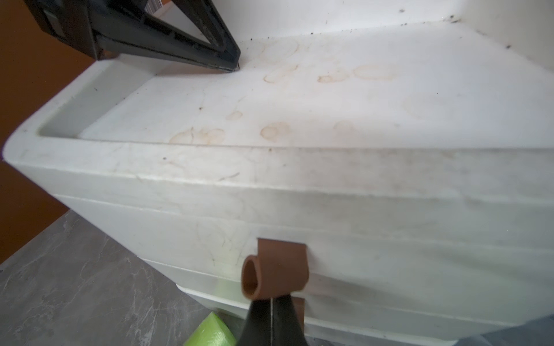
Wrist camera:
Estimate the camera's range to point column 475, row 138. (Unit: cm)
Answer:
6.7 centimetres
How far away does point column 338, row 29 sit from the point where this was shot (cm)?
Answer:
16.9 centimetres
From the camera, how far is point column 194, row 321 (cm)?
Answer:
25.0 centimetres
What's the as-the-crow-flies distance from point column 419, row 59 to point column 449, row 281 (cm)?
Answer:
10.8 centimetres
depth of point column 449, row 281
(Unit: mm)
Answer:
75 millimetres
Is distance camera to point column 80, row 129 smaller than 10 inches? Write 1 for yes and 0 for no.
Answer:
1
